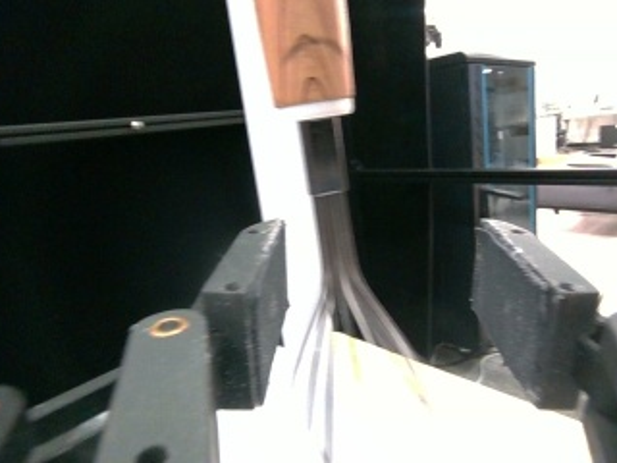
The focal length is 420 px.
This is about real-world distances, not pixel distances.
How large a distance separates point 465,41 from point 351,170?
3551mm

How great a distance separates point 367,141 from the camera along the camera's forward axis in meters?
1.446

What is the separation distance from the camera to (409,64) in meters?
1.283

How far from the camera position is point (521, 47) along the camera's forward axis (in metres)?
4.097

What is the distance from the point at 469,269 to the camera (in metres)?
1.520

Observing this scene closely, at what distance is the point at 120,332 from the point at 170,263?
214mm

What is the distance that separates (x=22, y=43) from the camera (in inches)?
36.61

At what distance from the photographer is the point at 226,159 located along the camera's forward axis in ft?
4.105

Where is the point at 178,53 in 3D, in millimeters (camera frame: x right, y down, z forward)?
(-337, -468, 1130)

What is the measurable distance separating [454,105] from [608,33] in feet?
12.138

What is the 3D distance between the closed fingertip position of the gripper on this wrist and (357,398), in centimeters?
40.2

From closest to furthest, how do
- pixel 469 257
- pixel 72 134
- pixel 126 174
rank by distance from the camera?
pixel 72 134
pixel 126 174
pixel 469 257

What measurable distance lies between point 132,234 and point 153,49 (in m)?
0.471

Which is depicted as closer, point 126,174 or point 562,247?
point 126,174

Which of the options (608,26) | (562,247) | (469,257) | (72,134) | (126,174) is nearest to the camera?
(72,134)

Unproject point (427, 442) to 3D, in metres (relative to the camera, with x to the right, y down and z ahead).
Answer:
(0.112, 0.198, 0.383)

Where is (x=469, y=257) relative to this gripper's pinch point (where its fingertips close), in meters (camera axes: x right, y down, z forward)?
(0.579, 0.090, 1.395)

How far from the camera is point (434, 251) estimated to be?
5.072 ft

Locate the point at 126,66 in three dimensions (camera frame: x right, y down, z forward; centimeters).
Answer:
(-43.8, -40.0, 105.7)

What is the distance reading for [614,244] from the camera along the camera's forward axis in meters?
2.699

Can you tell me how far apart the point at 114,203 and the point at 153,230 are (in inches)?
4.57

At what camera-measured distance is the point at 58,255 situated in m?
1.027

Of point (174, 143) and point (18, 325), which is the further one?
point (174, 143)

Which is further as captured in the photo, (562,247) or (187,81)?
(562,247)

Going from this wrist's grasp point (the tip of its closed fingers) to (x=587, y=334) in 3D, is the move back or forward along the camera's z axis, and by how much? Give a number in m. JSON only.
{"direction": "back", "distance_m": 0.042}

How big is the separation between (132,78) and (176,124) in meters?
0.147

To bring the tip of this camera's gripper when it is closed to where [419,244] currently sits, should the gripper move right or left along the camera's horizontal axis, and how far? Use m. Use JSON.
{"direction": "right", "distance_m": 0.383}
